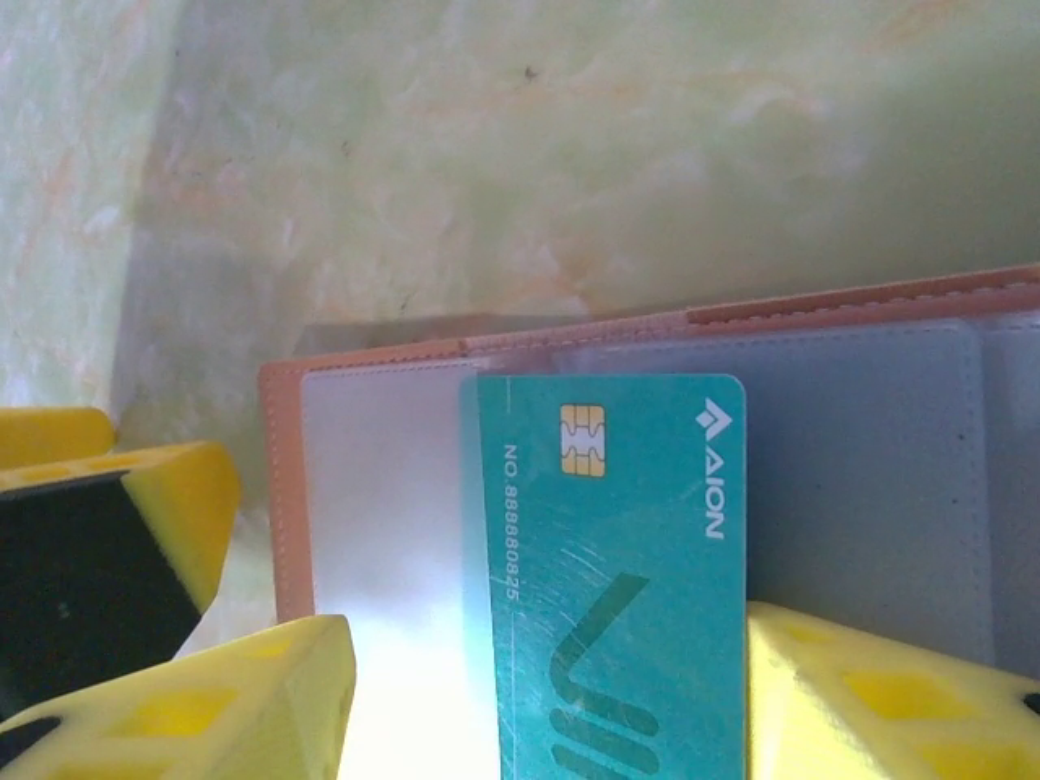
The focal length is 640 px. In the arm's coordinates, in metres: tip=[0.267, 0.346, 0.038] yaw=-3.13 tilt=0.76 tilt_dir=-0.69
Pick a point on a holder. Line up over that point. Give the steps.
Holder: at (876, 437)
Where the gripper would land: (552, 630)
Offset right in the image ≈ 0.042 m
Offset up in the image ≈ 0.029 m
Image right, in the arm's axes = (cos(yaw), sin(yaw)) = (cos(-3.13), sin(-3.13)) = (-1.000, -0.012)
Image up, in the arm's axes = (-sin(yaw), cos(yaw)) = (0.012, -1.000)
Move = offset right × image right + offset up × image up = 0.042 × (-1.000, -0.012) + 0.029 × (0.012, -1.000) = (-0.042, -0.030) m
Target = tip + move = (0.267, 0.346) + (-0.042, -0.030) = (0.225, 0.316) m
Length of the move = √((-0.042)² + (-0.030)²) = 0.052 m
Lined up before moving (within 0.02 m)? 0.052 ≥ 0.02, so no
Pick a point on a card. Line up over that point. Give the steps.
Card: at (606, 576)
Where the gripper would land: (552, 630)
Offset right in the image ≈ 0.010 m
Offset up in the image ≈ 0.010 m
Image right, in the arm's axes = (cos(yaw), sin(yaw)) = (cos(-3.13), sin(-3.13)) = (-1.000, -0.012)
Image up, in the arm's axes = (-sin(yaw), cos(yaw)) = (0.012, -1.000)
Move = offset right × image right + offset up × image up = 0.010 × (-1.000, -0.012) + 0.010 × (0.012, -1.000) = (-0.010, -0.010) m
Target = tip + move = (0.267, 0.346) + (-0.010, -0.010) = (0.257, 0.336) m
Length of the move = √((-0.010)² + (-0.010)²) = 0.014 m
Lined up before moving (within 0.02 m)? 0.014 < 0.02, so yes
